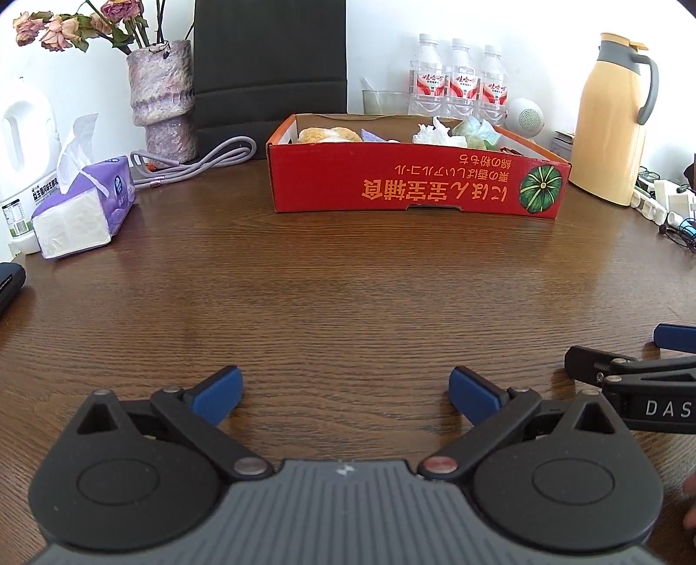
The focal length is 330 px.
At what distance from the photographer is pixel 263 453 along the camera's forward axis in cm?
12.6

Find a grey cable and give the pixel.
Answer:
(190, 171)

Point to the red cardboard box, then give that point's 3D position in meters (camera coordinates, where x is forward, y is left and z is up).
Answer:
(417,186), at (0.298, -0.068, 0.102)

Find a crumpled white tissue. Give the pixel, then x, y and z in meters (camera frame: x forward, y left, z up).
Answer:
(432, 133), at (0.382, -0.113, 0.208)

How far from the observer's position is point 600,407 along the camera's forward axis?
0.224 ft

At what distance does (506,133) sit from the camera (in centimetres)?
41.1

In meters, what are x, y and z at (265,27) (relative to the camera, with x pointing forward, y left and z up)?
(0.365, 0.125, 0.405)

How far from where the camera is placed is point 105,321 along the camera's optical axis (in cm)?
18.8

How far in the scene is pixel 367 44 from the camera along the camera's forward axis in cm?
46.6

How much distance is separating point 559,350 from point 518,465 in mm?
149

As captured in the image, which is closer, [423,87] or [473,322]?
[473,322]

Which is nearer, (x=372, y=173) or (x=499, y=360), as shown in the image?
(x=499, y=360)

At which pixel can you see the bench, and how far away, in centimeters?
(348,282), 22.3 centimeters

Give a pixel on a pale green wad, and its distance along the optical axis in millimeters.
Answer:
[476,130], 410 millimeters

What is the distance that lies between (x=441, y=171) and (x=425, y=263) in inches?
4.25

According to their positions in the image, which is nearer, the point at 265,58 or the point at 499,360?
the point at 499,360

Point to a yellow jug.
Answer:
(610, 121)

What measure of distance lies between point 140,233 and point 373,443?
31.1 cm

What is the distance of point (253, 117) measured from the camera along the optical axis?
1.491 ft

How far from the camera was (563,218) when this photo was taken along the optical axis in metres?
0.329

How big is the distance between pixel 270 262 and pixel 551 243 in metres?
0.266

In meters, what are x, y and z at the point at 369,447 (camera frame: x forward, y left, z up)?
(0.130, -0.010, -0.068)

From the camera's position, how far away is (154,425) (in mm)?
80
